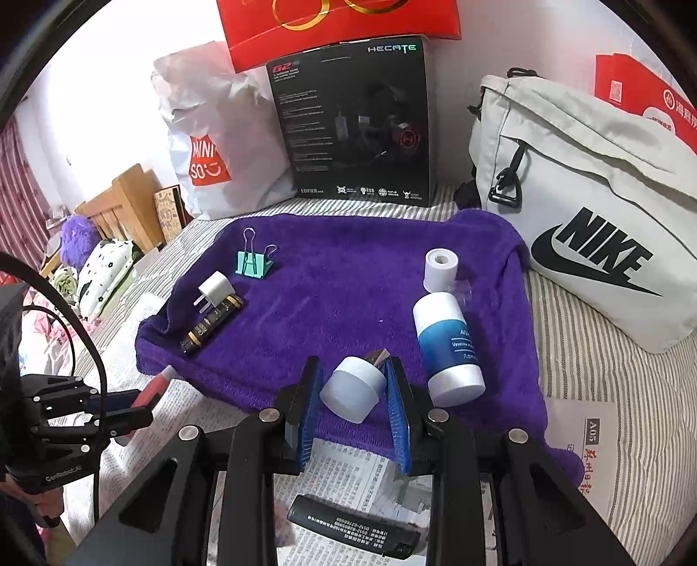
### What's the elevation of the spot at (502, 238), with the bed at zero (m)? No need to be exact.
Roughly 0.04 metres.

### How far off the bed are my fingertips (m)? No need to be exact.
Roughly 0.06 metres.

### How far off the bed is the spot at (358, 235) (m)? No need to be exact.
Roughly 0.02 metres.

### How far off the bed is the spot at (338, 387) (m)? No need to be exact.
Roughly 0.08 metres.

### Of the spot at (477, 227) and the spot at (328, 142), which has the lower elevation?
The spot at (477, 227).

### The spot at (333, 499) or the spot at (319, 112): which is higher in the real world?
The spot at (319, 112).

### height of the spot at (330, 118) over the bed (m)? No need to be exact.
Roughly 0.13 metres.

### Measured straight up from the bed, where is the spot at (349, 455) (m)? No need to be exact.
Roughly 0.00 metres.

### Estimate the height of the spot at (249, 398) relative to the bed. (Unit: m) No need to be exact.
Roughly 0.04 metres.

